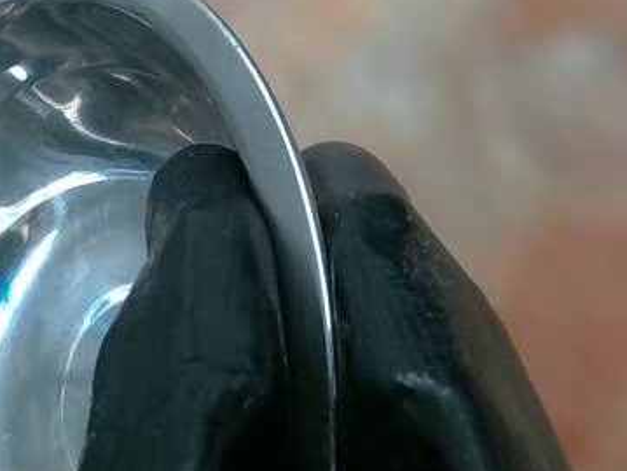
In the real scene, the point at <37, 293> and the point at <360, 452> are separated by 0.105 m, point to point.
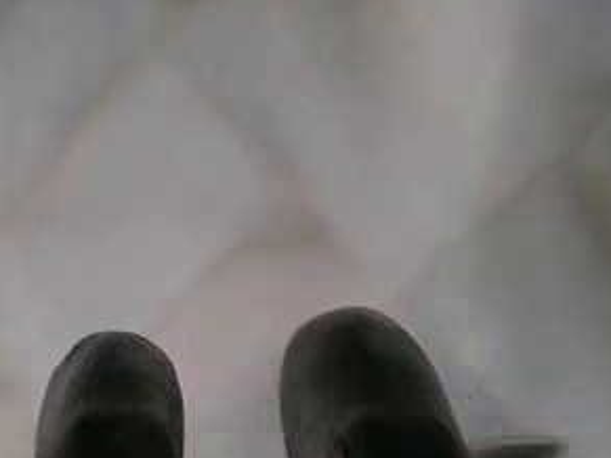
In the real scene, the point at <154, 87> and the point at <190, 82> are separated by 0.028 m, point to point.
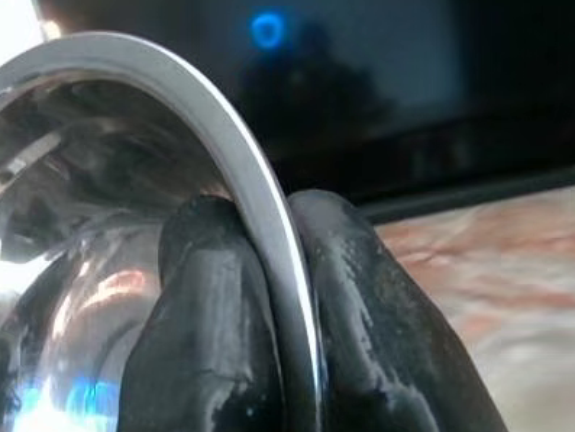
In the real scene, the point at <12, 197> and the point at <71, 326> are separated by 0.037 m, point to point.
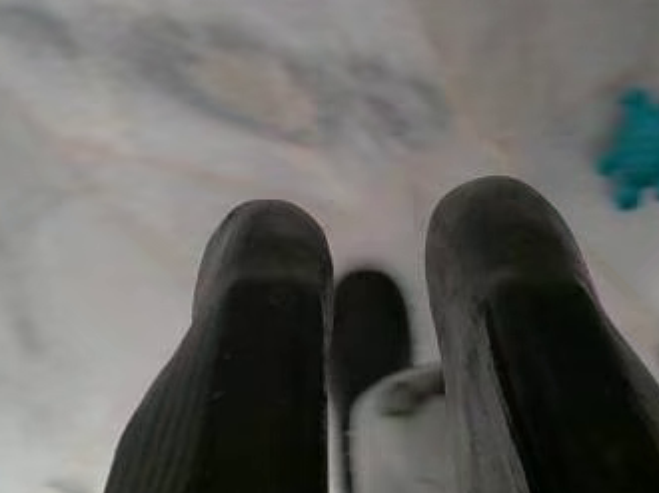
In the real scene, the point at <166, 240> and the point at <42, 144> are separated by 0.127 m, point to point.
